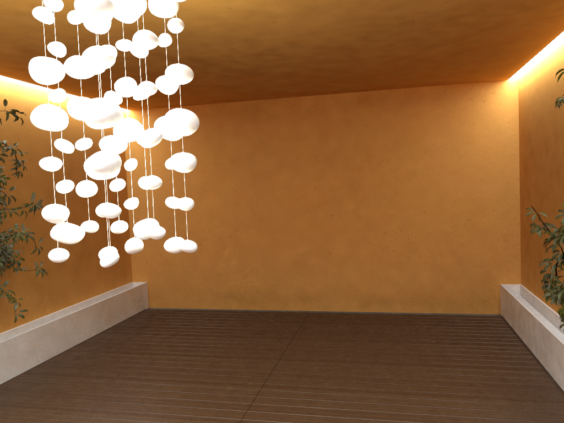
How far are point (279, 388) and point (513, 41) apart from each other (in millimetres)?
3731

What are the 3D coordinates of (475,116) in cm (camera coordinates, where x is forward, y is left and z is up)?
(627, -248, 122)

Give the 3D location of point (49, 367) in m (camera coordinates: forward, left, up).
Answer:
(5.04, 2.39, -1.61)

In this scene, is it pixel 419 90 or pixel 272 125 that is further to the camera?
pixel 272 125

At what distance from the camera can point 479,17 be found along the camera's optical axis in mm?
3704

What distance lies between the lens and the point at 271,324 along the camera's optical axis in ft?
20.5

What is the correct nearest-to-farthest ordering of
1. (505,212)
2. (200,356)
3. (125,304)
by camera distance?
(200,356)
(505,212)
(125,304)

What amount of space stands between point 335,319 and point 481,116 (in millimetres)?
3214

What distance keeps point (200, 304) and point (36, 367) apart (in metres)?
2.60

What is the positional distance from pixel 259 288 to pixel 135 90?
5158 mm

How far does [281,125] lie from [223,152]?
92 cm

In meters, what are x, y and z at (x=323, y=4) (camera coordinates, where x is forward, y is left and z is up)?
(3.31, -0.28, 1.40)

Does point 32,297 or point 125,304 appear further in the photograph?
point 125,304

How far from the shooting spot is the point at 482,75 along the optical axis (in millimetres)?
5803

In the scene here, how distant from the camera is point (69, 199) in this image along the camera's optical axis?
6085 millimetres

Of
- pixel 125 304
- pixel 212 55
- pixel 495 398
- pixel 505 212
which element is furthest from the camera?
pixel 125 304

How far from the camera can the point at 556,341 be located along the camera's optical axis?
13.6ft

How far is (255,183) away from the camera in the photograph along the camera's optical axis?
6962mm

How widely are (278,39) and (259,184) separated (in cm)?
309

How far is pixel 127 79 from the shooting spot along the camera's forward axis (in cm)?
237

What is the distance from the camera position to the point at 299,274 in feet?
22.7

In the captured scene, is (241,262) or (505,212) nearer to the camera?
(505,212)

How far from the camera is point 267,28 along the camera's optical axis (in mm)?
3765
